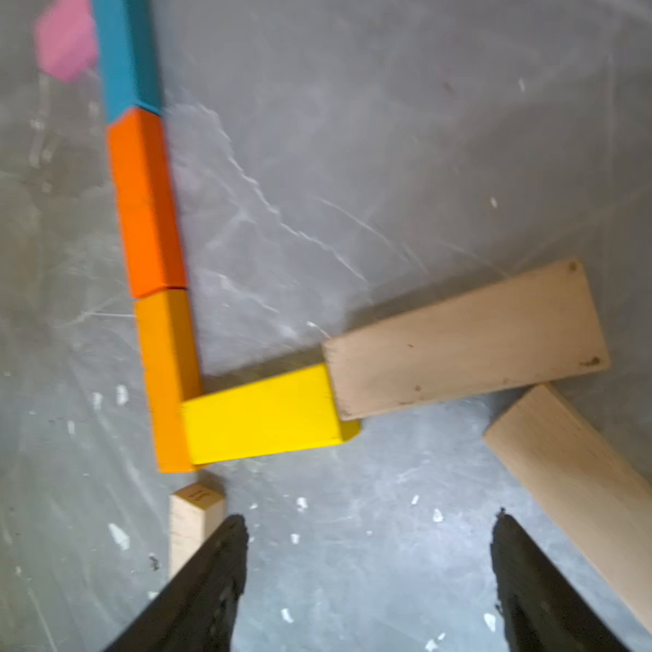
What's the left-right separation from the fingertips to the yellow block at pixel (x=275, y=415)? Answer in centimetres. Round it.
Left: 4 cm

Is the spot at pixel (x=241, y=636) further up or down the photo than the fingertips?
Down

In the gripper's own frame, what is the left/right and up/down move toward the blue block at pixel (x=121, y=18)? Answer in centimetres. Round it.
Left: 13 cm, then up: 14 cm

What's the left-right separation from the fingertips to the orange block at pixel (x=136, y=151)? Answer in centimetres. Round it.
Left: 12 cm

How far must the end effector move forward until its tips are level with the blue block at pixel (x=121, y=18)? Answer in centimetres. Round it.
17 cm

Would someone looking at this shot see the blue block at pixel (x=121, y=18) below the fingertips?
No

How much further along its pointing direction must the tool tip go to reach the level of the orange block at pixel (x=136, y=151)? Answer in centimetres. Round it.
14 cm

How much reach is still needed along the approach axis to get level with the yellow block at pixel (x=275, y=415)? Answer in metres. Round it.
0.06 m

